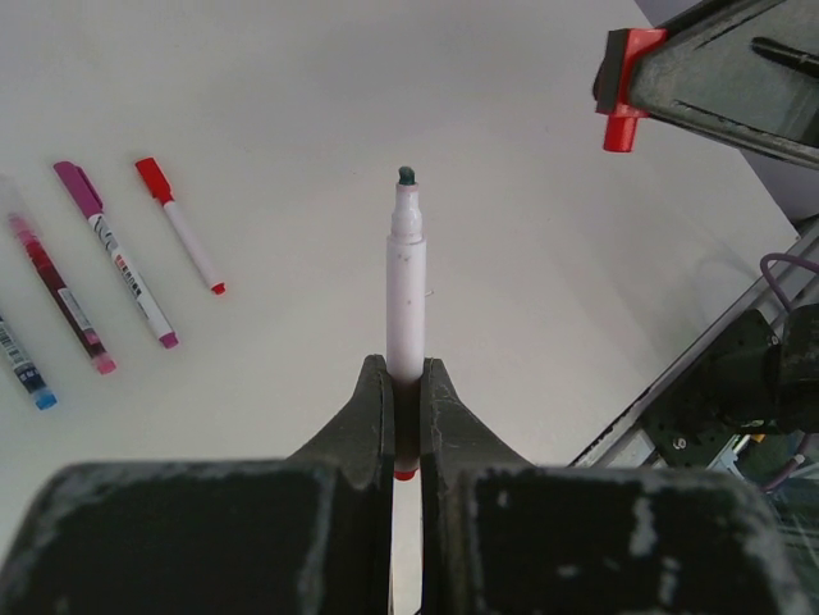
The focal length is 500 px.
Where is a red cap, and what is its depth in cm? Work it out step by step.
Position in the image: (149, 169)
Opposite edges: (142, 160), (168, 201)
Size in pixels = sqrt((168 - 142)^2 + (201 - 160)^2) = 49 px
Actual size ≈ 3.3 cm
Distance = focal length * actual size / size in pixels = 500 * 3.3 / 49 = 33.7 cm
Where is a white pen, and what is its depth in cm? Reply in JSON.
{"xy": [405, 242], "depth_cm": 10.8}
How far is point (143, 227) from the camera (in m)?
0.34
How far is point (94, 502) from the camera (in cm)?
3.3
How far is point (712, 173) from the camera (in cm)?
55.4
